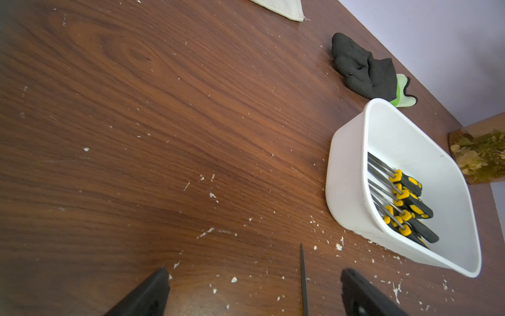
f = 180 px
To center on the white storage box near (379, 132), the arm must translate right.
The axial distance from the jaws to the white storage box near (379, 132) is 20.0 cm.
